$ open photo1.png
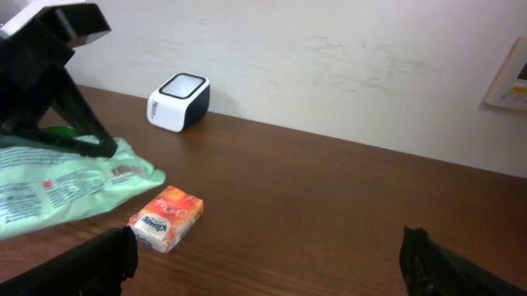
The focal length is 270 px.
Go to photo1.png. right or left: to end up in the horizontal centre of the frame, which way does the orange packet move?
right
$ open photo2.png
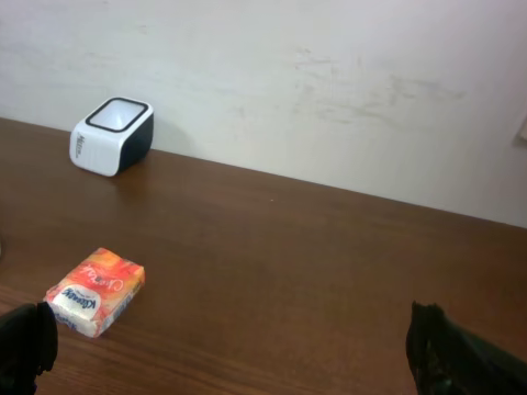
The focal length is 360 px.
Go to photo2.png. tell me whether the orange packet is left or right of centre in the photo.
left
